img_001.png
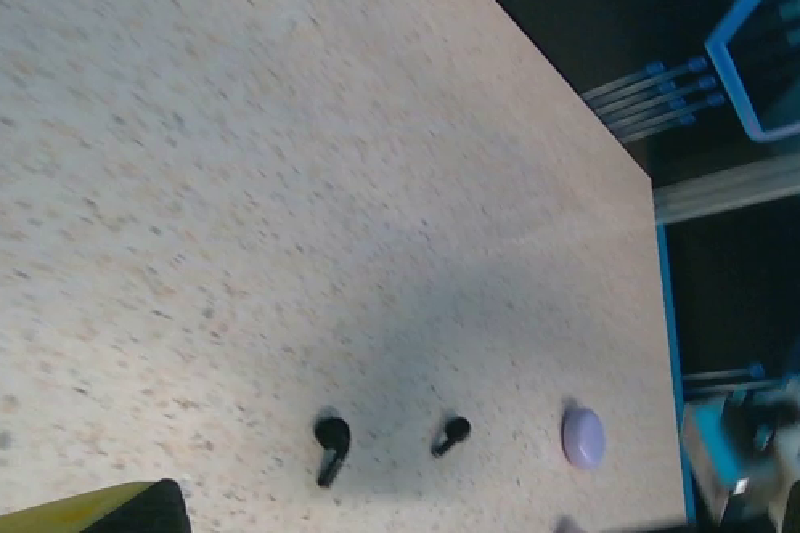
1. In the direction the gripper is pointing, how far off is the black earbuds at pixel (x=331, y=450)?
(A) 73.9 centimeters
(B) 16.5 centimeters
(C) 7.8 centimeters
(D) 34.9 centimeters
B
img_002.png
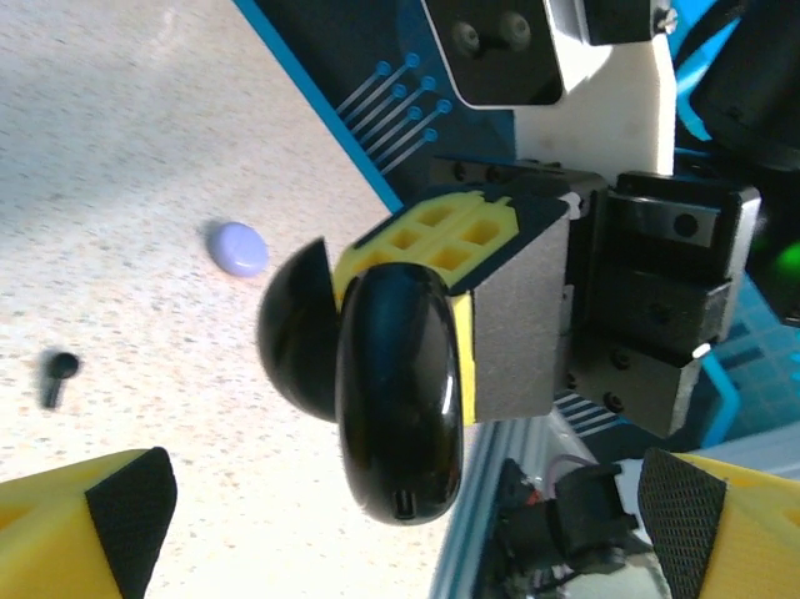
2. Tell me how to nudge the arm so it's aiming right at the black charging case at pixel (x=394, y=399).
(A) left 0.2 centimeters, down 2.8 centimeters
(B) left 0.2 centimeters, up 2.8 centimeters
B
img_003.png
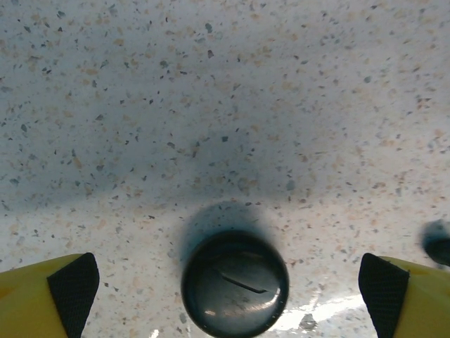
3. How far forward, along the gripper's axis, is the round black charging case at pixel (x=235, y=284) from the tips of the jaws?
1.4 centimeters
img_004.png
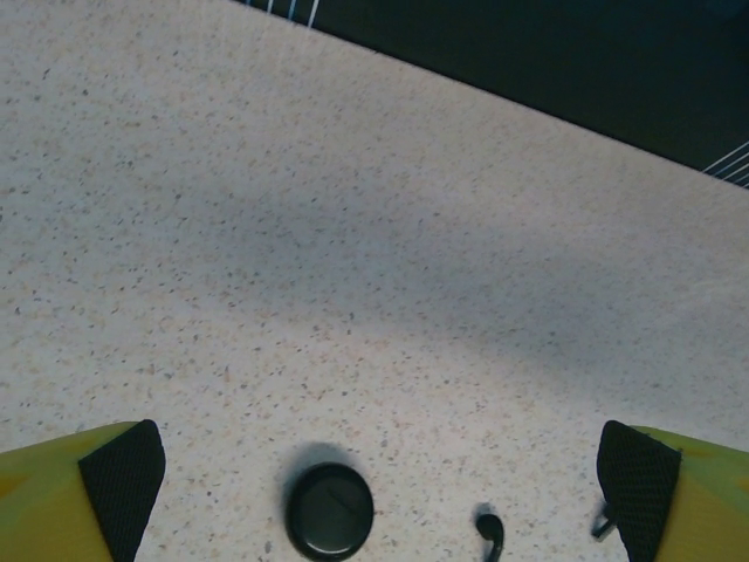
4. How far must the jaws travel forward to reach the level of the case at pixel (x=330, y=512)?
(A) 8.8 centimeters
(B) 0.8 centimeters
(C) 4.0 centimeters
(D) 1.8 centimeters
A
